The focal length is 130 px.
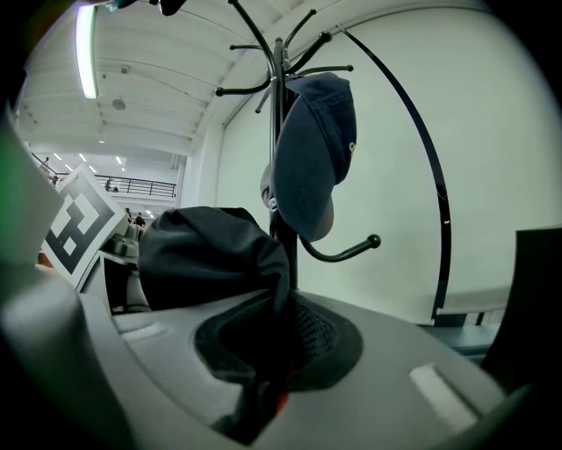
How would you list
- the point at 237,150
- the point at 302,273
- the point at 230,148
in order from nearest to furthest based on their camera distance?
the point at 302,273 < the point at 237,150 < the point at 230,148

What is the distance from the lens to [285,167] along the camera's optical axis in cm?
9.7

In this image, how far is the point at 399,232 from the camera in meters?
0.34

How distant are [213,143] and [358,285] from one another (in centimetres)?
200.9

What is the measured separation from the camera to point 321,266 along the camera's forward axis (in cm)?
51.9

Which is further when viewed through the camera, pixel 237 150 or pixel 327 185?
pixel 237 150

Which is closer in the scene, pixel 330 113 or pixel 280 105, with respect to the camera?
pixel 330 113

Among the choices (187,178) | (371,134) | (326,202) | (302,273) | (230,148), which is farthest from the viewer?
(187,178)

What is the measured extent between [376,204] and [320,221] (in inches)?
15.12

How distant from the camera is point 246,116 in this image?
44.45 inches

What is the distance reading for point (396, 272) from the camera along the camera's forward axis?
0.33m

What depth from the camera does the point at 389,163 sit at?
35.9 centimetres

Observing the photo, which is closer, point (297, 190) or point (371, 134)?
point (297, 190)

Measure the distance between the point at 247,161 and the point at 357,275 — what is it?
1.06 meters

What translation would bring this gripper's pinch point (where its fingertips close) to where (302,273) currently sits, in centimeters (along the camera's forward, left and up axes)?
(47.4, -10.0, -17.4)

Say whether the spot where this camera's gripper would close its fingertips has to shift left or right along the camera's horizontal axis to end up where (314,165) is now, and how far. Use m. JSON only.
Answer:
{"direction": "right", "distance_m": 0.035}

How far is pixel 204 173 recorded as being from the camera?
1.38m

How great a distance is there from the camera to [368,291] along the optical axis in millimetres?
387

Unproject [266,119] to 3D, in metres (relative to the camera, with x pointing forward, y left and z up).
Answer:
(0.866, 0.121, 0.803)

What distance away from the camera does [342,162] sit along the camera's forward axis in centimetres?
11.9

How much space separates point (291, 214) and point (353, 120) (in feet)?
0.36

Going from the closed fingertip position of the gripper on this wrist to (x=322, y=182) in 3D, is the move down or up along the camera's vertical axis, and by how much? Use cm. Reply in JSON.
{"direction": "up", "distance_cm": 9.2}

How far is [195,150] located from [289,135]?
2883mm

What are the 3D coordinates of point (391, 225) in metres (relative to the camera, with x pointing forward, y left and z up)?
(0.358, -0.352, -0.004)

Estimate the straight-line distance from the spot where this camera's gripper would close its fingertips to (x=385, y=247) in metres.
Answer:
0.43

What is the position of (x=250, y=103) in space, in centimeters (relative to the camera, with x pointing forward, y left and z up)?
(110.6, 33.6, 128.9)
